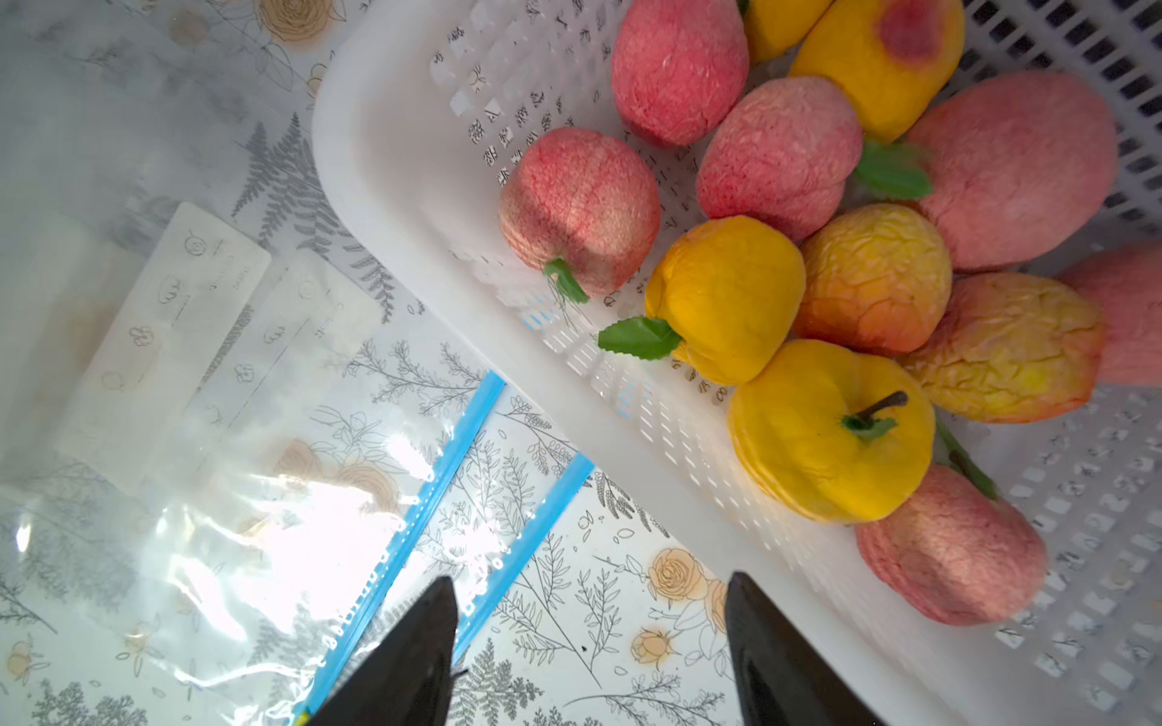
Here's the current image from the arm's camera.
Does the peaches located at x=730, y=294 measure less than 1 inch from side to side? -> no
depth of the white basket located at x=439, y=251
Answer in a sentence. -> It's about 4.8 inches away.
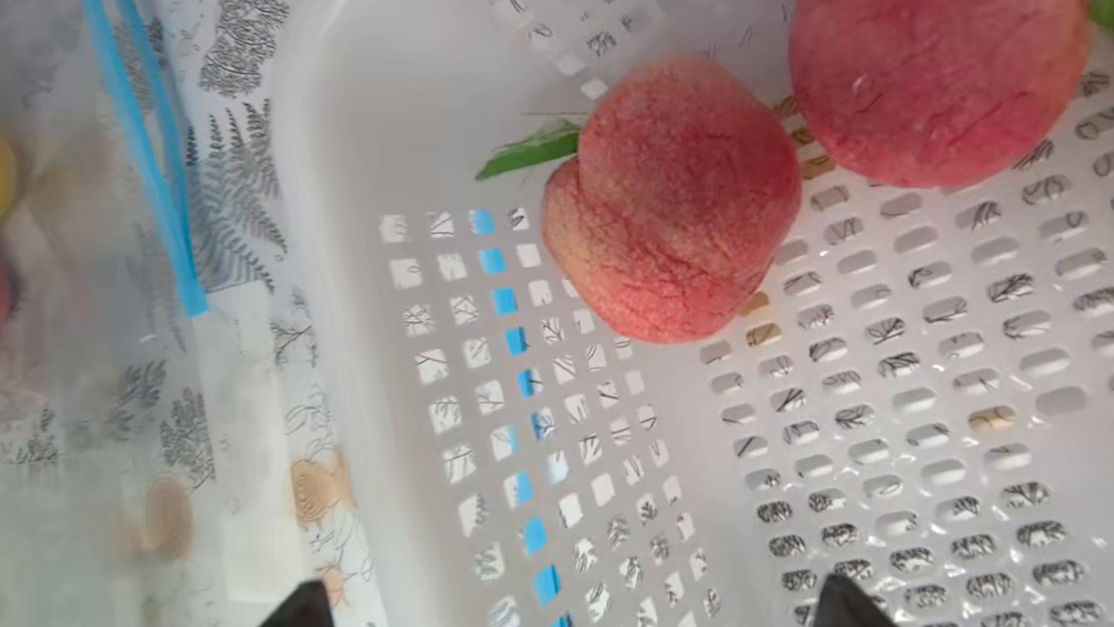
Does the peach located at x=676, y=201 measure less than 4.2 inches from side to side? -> yes
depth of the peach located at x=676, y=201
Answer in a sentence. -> It's about 5.6 inches away.
